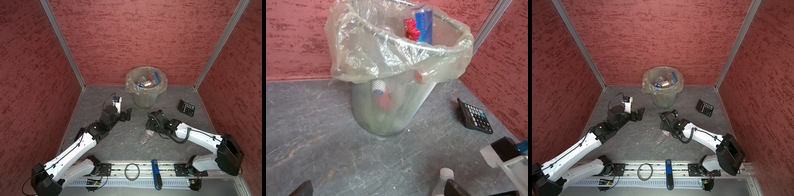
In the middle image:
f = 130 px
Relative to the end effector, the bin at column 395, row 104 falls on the right.
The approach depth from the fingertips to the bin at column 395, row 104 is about 22.3 centimeters.
